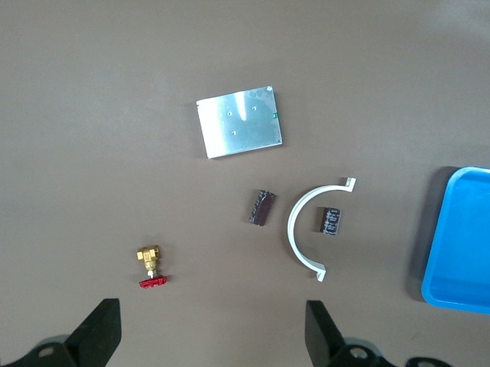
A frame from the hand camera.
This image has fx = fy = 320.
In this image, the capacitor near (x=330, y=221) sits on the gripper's right.
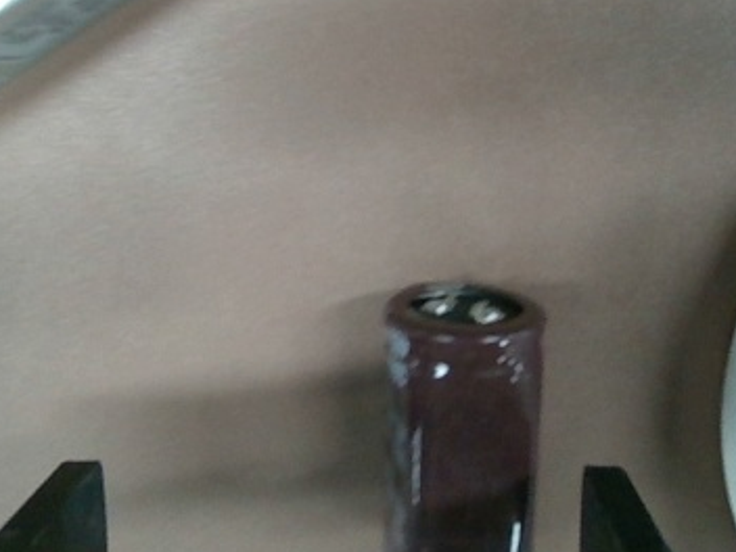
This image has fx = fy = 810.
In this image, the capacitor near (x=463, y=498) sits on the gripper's right.
